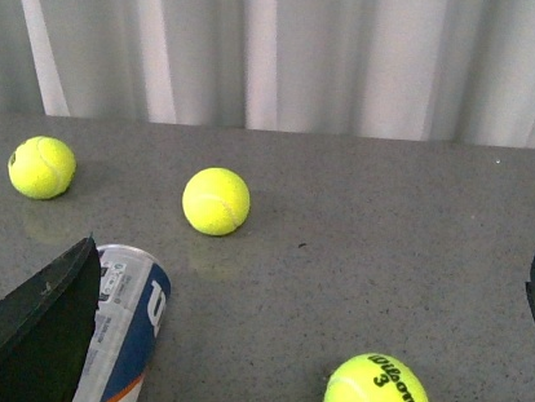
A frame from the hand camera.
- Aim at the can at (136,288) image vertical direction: down
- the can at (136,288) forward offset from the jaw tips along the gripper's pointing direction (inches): 7.7
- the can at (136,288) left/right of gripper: left
